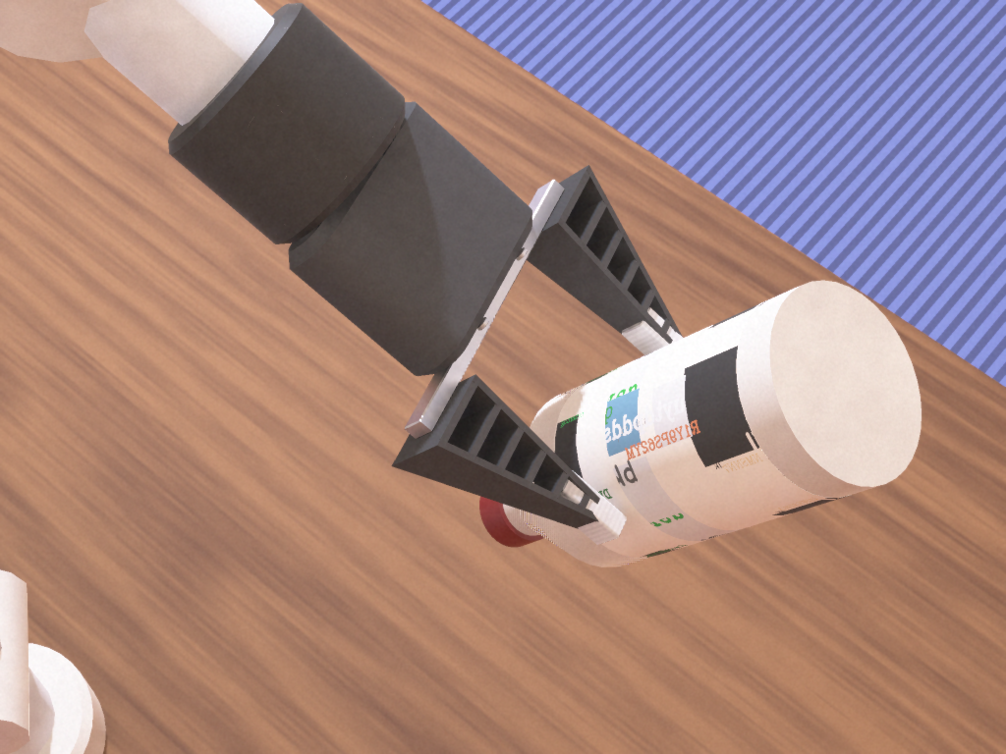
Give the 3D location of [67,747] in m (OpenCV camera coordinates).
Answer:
(-0.194, 0.165, 0.757)

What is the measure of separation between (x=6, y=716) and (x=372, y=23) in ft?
1.611

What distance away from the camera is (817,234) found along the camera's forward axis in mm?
1915

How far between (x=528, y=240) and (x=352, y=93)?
0.312 feet

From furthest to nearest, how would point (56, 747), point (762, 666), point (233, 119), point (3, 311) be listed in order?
1. point (3, 311)
2. point (762, 666)
3. point (56, 747)
4. point (233, 119)

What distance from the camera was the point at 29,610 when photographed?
826mm

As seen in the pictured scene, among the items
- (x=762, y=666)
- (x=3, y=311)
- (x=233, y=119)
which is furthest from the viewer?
(x=3, y=311)

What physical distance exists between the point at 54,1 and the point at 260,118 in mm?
71

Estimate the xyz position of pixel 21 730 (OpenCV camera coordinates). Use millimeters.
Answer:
(-194, 142, 683)

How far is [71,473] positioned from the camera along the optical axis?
86.1 centimetres

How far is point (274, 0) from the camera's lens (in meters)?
1.011

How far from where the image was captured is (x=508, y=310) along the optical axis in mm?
905

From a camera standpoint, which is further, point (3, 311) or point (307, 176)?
point (3, 311)

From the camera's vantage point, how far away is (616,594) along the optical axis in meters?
0.827

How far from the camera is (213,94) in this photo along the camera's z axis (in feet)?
1.744

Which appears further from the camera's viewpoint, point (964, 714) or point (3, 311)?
point (3, 311)

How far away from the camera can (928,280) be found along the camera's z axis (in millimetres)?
1884

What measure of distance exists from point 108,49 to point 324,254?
0.092 metres

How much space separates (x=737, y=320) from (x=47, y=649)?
0.393 m

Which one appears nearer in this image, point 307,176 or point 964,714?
point 307,176

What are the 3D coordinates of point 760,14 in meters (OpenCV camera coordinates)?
(0.314, -0.443, 2.070)

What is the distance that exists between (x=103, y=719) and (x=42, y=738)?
0.043 m

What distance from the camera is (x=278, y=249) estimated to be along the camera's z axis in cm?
92.5
